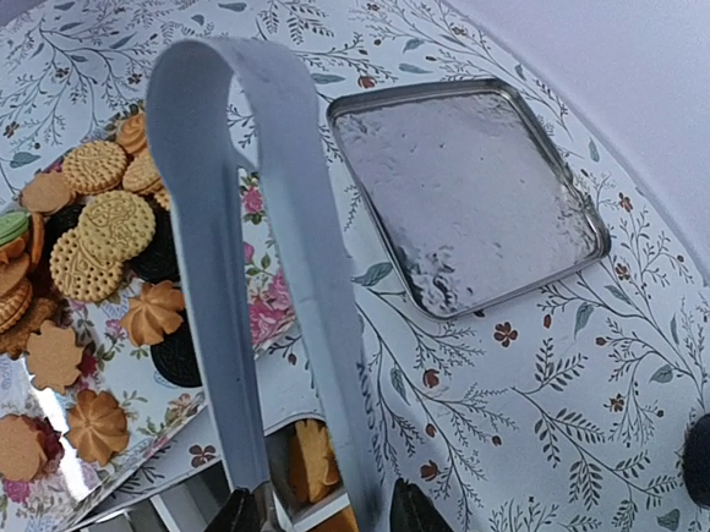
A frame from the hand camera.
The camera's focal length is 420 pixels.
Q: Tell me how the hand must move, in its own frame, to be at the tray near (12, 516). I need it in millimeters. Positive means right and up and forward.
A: (-195, -122, +47)
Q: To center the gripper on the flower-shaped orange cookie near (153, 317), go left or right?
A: left
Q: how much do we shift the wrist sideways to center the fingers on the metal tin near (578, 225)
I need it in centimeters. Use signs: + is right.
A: +20.3
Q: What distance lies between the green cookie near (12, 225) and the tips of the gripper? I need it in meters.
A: 0.248
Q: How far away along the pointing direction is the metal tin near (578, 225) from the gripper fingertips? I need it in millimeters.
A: 214
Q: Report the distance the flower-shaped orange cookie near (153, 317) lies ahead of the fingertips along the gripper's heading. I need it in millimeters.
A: 127
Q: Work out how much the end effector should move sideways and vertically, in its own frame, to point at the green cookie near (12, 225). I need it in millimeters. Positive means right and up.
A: (-195, +34)
